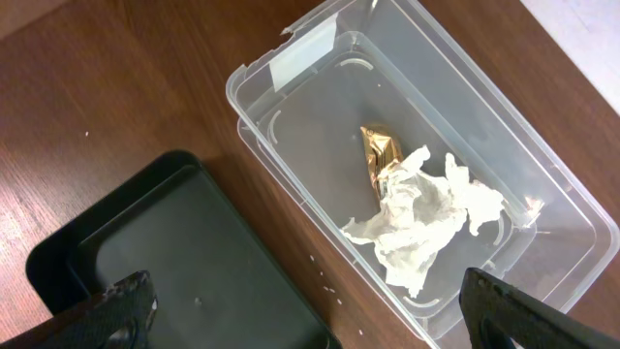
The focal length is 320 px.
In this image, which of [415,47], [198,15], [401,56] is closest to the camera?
[415,47]

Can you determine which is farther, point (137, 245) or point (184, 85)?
point (184, 85)

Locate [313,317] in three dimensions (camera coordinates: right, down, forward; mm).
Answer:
(2, 150, 332)

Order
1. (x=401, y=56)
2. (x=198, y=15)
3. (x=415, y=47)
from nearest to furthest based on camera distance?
(x=415, y=47) < (x=401, y=56) < (x=198, y=15)

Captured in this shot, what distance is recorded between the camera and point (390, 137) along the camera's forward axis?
0.330m

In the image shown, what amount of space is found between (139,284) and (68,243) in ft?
1.004

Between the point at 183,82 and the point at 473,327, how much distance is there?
365mm

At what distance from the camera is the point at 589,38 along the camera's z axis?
36.3 cm

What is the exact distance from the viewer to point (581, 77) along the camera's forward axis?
396mm

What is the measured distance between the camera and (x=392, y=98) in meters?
0.372

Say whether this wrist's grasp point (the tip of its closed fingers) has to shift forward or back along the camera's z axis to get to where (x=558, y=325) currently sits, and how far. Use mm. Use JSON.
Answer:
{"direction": "back", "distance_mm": 34}

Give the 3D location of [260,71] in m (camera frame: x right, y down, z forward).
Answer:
(-0.045, -0.091, 0.276)

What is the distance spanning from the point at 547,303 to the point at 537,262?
2.83 inches

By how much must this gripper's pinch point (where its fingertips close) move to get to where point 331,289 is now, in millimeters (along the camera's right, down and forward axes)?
(23, 90, 246)

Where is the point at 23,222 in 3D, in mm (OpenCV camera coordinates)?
(-304, 50, 329)

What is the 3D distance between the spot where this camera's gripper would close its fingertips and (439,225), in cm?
24.9

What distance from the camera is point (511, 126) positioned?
11.20 inches

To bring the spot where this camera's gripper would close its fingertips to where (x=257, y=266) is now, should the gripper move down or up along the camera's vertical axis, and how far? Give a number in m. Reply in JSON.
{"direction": "down", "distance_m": 0.063}

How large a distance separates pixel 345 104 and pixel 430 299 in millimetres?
238

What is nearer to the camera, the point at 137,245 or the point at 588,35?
the point at 137,245

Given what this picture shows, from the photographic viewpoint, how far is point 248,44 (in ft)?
1.220

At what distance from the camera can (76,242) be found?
12.72 inches

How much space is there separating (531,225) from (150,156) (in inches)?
17.10

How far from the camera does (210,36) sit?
0.370 metres

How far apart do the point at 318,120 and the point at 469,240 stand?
0.220 metres

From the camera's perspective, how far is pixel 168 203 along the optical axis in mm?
339
